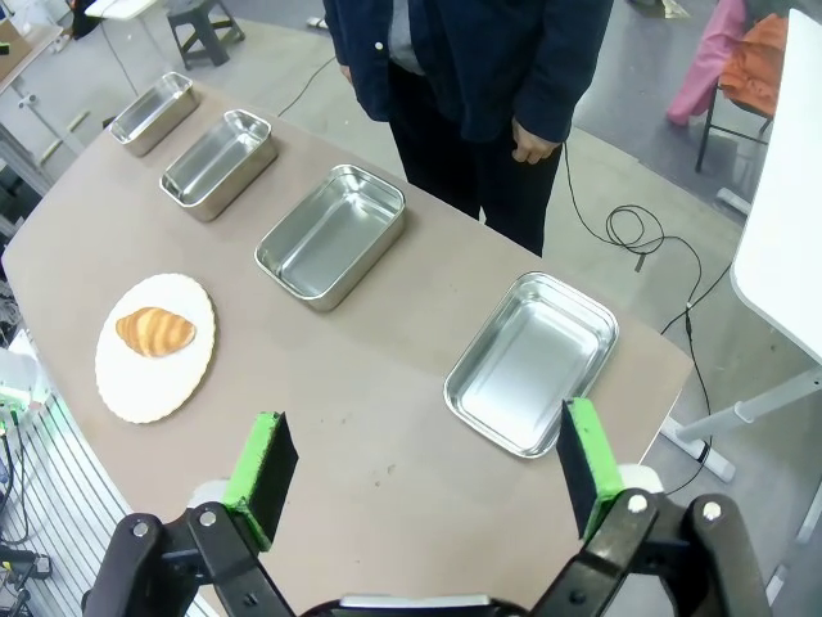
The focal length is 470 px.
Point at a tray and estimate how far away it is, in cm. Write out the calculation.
Position in the image: (537, 354)
Edges: (480, 330), (582, 395)
Size in the image = sqrt((582 - 480)^2 + (395 - 330)^2) = 121 px
Real size: about 13.3 cm
Depth = focal length * real size / size in the image = 470 * 13.3 / 121 = 51.7 cm
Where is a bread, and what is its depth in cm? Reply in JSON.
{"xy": [152, 330], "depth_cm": 56.5}
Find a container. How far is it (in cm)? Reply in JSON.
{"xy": [207, 161], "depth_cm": 70.6}
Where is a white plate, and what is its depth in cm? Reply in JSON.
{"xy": [141, 388], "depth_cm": 57.0}
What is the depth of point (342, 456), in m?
0.508
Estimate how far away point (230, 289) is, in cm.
61.7
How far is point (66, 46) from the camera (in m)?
2.967
